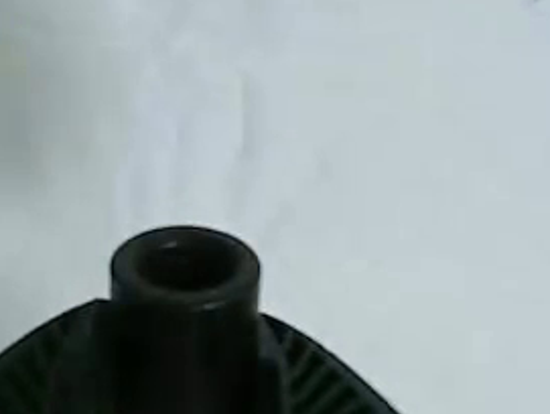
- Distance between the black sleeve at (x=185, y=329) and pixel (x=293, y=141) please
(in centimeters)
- Around 6.6 cm
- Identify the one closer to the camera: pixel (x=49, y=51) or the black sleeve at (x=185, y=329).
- The black sleeve at (x=185, y=329)
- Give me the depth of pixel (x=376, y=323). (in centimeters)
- Around 18.7 cm
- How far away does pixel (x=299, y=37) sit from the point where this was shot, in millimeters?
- Around 171 mm
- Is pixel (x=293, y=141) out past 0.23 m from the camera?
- No
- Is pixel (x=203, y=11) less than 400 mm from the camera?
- Yes
